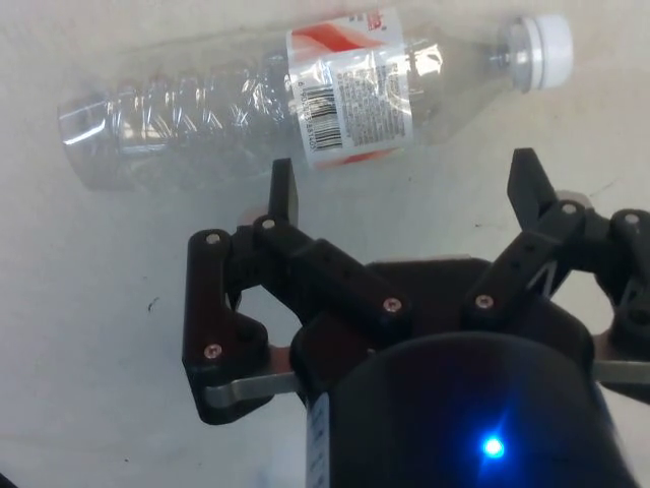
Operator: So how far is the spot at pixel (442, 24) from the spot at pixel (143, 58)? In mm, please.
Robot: ~149 mm
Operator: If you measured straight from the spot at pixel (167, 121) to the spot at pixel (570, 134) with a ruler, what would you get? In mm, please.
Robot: ~220 mm
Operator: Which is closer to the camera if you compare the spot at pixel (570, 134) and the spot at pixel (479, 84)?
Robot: The spot at pixel (479, 84)
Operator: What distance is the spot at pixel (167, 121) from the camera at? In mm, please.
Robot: ~273 mm
